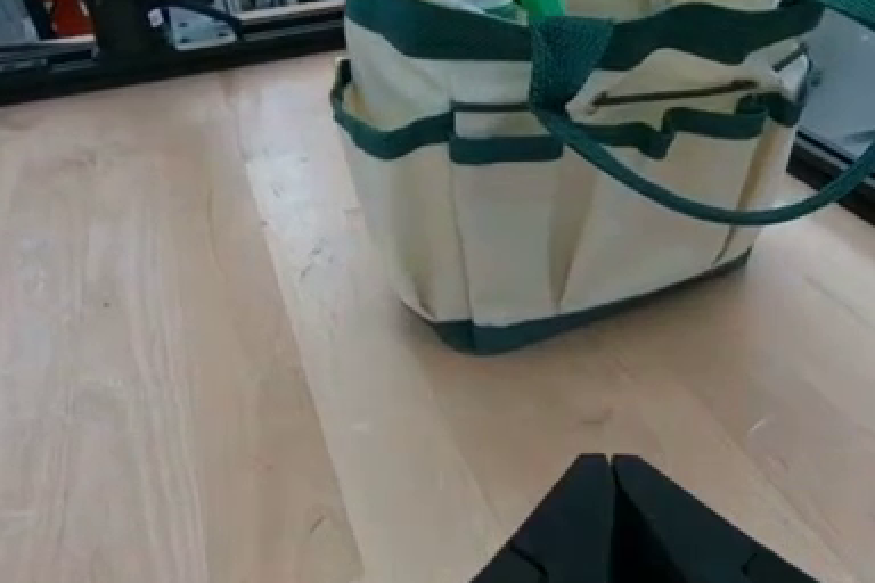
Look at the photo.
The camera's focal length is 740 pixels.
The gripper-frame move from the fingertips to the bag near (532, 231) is 11 millimeters to the left, 2 millimeters up and 182 millimeters forward.
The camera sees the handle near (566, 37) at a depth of 215 millimeters.
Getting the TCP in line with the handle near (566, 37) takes 1 millimeter to the left and 68 millimeters up.
